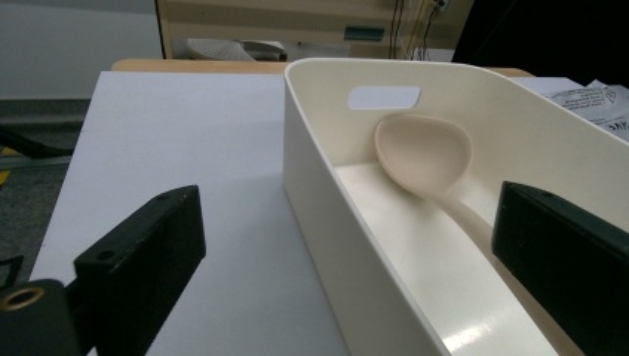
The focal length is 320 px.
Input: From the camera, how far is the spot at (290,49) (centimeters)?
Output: Somewhere near 216.1 centimeters.
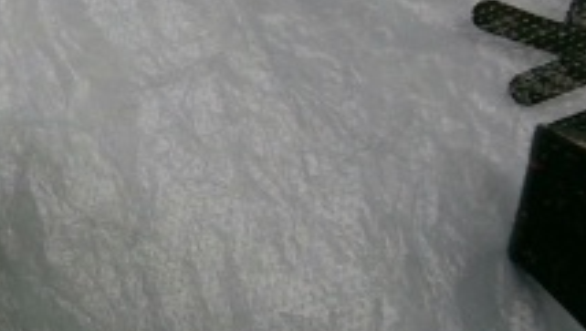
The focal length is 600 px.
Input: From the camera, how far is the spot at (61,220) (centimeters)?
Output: Somewhere near 9.3 centimeters.
